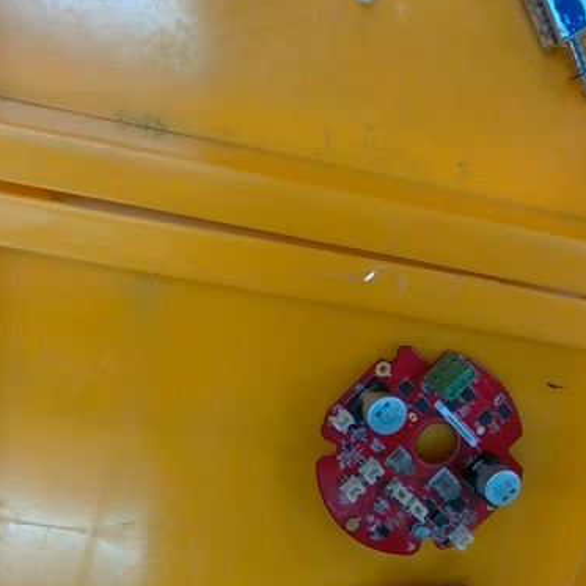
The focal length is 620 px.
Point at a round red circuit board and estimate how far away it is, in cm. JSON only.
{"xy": [382, 490], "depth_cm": 26.2}
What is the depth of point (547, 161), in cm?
23.2
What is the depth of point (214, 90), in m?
0.219
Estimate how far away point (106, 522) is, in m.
0.278
